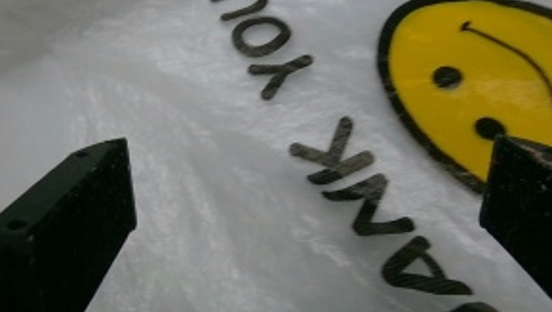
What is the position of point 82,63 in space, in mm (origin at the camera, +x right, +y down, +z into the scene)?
(-99, -47, 208)

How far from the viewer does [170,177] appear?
167 millimetres

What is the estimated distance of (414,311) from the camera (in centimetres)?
13.5

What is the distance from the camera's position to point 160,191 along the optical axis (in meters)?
0.16

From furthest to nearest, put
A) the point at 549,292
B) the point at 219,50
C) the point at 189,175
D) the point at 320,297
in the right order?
the point at 219,50 → the point at 189,175 → the point at 320,297 → the point at 549,292

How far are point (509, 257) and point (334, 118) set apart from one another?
0.272ft

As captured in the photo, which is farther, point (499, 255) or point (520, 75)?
point (520, 75)

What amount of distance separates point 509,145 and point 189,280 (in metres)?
0.11

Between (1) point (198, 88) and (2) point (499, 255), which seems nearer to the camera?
(2) point (499, 255)

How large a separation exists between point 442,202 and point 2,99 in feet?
0.67

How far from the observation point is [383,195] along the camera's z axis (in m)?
0.16

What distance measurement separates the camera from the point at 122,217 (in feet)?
0.30

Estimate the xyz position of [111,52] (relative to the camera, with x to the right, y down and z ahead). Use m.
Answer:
(-0.086, -0.054, 0.211)

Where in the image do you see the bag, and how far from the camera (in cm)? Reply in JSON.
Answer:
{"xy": [246, 229], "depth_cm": 15.3}

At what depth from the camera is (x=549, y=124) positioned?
0.564ft

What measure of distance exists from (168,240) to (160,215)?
0.01m

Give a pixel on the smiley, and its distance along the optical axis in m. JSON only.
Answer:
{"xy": [512, 86], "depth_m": 0.183}

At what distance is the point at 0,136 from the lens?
0.18 meters

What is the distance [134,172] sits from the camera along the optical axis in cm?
17.0
